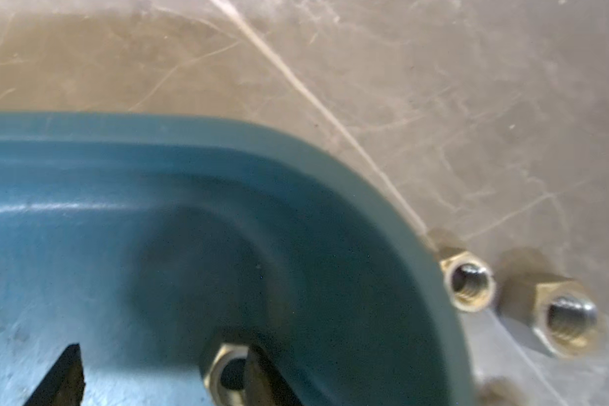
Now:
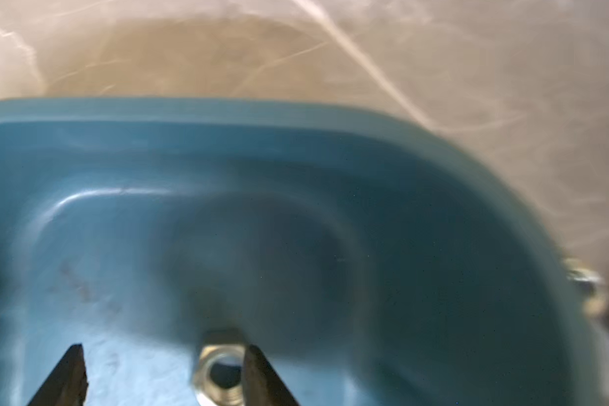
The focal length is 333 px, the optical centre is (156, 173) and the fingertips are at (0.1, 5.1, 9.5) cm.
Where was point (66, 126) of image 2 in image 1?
out of view
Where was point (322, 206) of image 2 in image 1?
[238, 215]
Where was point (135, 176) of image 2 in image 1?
[39, 191]
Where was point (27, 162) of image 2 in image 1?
out of view
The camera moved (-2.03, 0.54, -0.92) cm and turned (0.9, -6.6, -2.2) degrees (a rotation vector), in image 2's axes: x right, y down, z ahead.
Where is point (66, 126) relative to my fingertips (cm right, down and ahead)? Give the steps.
Same point in image 1: out of view, so can't triangulate
Estimated depth ≈ 8.1 cm
Right of the camera = (x − centre x) × depth ÷ focal length = (66 − 156) × 8.1 ÷ 333 = -2.2 cm
Down from the camera = (y − centre y) × depth ÷ focal length = (126 − 173) × 8.1 ÷ 333 = -1.1 cm
From the fingertips = (right, down, depth) − fingertips = (-2.2, -1.1, 8.1) − (0.1, 5.1, 9.5) = (-2.3, -6.2, -1.4) cm
Between the fingers? no
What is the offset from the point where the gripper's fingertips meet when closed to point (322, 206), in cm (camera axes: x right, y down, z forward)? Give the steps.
Same point in image 1: (238, 215)
Lens distortion: small
With the camera's turn undone = (238, 215) rotated by (-0.9, 6.6, 2.2) degrees = (278, 226)
Parallax in x = 278 − 322 = -44 px
Pixels from centre = 278 − 156 = 122 px
Depth = (focal length × move right − pixels from centre × move ahead) ÷ parallax = (333 × (-2.03) − 122 × (-0.92)) ÷ (-44) = (-675.99 − (-112.24)) ÷ (-44) = -563.75 ÷ (-44) = 12.8 cm
Right of the camera = (x − centre x) × depth ÷ focal length = (322 − 156) × 12.8 ÷ 333 = 6.4 cm
Down from the camera = (y − centre y) × depth ÷ focal length = (206 − 173) × 12.8 ÷ 333 = 1.3 cm
From the fingertips = (right, down, depth) − fingertips = (6.4, 1.3, 12.8) − (0.1, 5.1, 9.5) = (6.3, -3.8, 3.3) cm
Between the fingers? no
